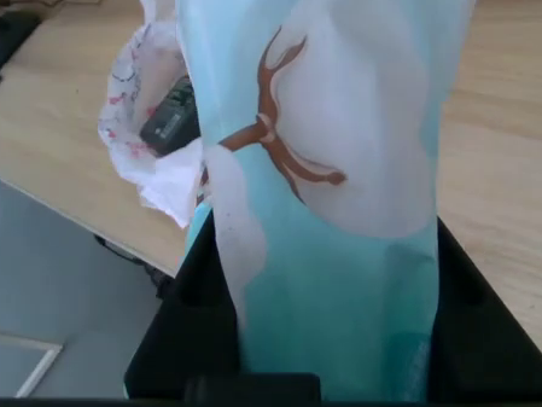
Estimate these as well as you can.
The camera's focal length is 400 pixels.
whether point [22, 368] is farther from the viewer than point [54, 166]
Yes

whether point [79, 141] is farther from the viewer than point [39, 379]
No

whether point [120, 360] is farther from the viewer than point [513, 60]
Yes

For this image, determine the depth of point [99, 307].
About 5.8 feet.

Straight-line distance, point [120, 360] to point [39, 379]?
~1.3 feet

